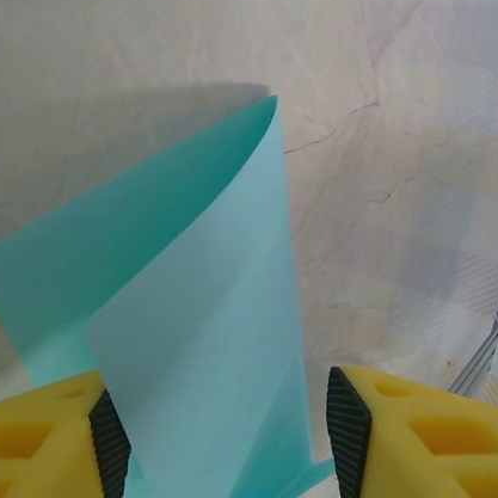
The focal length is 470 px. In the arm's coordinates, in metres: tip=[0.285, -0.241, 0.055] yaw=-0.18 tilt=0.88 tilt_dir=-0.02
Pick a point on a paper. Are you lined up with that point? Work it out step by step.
Paper: at (197, 319)
Going straight down, the gripper lands at: (155, 349)
Offset right in the image ≈ 0.020 m
Offset up in the image ≈ -0.003 m
Image right, in the arm's axes = (cos(yaw), sin(yaw)) = (cos(-0.18), sin(-0.18)) = (0.984, -0.179)
Image up, in the arm's axes = (-sin(yaw), cos(yaw)) = (0.179, 0.984)
Move = offset right × image right + offset up × image up = 0.020 × (0.984, -0.179) + (-0.003) × (0.179, 0.984) = (0.019, -0.007) m
New position = tip + move = (0.285, -0.241) + (0.019, -0.007) = (0.304, -0.248) m
Length of the move = √(0.019² + (-0.007)²) = 0.02025 m
Lined up (within 0.02 m)? 0.02025 ≥ 0.02, so no
